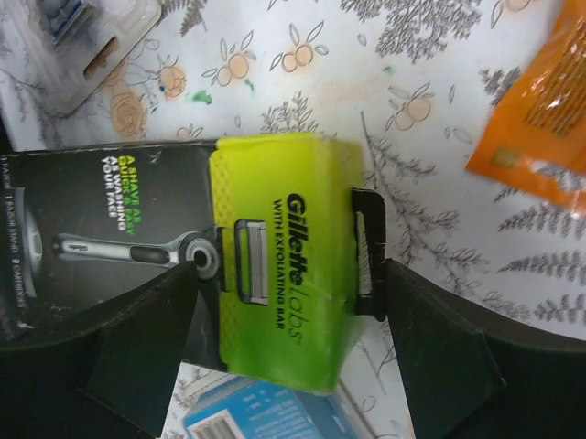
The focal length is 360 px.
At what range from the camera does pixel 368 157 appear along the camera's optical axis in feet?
0.55

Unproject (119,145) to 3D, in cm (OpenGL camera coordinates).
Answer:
(-7.7, 3.5, -15.9)

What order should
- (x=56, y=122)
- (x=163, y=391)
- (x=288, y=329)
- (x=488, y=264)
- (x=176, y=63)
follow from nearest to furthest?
1. (x=163, y=391)
2. (x=288, y=329)
3. (x=488, y=264)
4. (x=176, y=63)
5. (x=56, y=122)

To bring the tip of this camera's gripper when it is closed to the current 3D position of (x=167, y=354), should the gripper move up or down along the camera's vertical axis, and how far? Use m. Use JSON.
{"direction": "down", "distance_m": 0.022}

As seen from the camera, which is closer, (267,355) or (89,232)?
(267,355)

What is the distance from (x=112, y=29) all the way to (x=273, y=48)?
4.34 inches

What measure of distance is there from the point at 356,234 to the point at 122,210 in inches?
4.07

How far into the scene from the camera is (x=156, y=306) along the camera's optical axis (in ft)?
0.34

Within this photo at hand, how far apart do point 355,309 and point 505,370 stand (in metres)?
0.08

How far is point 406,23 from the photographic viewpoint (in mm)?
154

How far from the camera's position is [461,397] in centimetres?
8.0

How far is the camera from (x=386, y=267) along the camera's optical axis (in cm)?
14.4

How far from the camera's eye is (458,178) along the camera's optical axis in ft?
0.51

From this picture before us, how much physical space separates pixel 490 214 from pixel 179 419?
0.23m

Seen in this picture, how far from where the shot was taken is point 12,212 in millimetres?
190

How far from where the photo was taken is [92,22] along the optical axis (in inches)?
8.68

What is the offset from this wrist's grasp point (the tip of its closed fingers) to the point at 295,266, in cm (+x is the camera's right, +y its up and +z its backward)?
(0.2, 0.4, 2.2)

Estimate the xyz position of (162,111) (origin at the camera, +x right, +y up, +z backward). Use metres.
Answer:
(-0.077, 0.066, -0.210)

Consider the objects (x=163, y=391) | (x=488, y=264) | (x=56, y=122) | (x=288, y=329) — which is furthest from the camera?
(x=56, y=122)

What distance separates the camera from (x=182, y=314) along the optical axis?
128 mm

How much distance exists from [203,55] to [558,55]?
16.2 centimetres

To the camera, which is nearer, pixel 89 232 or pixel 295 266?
pixel 295 266

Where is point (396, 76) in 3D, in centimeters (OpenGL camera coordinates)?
(4.6, 6.5, -15.8)

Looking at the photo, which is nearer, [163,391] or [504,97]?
[163,391]

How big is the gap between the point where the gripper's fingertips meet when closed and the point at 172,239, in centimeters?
5.1

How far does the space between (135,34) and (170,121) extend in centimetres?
5.6

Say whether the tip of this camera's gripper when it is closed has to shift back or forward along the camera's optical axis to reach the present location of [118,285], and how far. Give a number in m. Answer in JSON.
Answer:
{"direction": "forward", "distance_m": 0.019}
